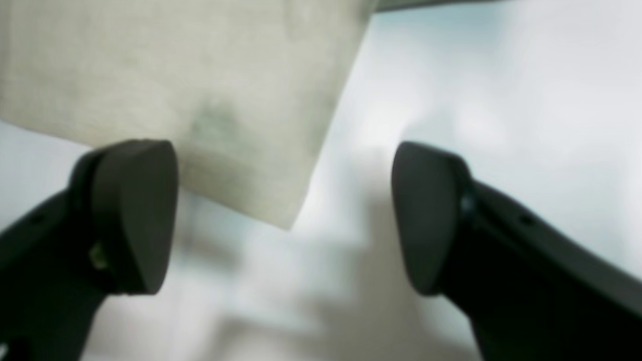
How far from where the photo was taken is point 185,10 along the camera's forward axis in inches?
5.41

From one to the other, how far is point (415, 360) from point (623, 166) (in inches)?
3.53

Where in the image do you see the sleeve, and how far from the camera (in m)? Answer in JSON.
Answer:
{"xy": [153, 79], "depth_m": 0.142}

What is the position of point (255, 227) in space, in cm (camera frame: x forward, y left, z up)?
(13.8, 2.6, -1.8)

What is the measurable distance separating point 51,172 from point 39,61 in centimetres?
4.8

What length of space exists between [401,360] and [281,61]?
115 mm

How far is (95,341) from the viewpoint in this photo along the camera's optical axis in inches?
5.84

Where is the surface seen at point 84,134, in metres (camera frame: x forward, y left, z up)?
(0.147, 0.102, 0.020)

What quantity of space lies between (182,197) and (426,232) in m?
0.098

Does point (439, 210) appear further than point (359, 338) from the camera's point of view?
No

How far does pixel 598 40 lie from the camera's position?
120mm

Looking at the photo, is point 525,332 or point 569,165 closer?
point 525,332

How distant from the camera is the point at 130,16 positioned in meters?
0.140

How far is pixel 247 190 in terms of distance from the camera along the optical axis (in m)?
0.138

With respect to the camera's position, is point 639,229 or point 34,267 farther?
point 639,229

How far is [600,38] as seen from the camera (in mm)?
120

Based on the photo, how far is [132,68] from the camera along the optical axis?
0.466 ft

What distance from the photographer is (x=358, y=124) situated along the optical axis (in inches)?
5.21
